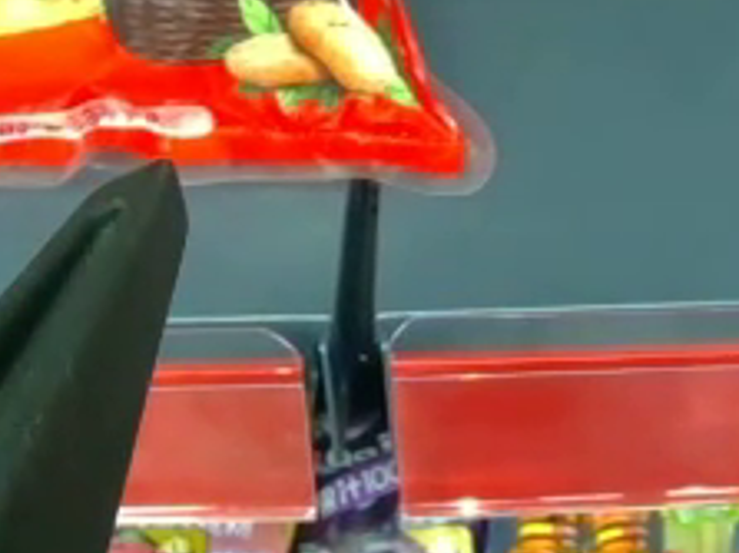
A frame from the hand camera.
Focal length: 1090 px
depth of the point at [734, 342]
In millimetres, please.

I'd estimate 232 mm.

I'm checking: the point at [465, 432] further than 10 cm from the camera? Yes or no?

Yes

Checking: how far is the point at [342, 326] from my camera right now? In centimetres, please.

Roughly 25.3 cm.

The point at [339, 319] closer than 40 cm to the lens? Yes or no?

Yes

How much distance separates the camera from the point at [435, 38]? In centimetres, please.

About 31.6 cm from the camera.

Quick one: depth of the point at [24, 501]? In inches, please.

I'd estimate 3.5 in.

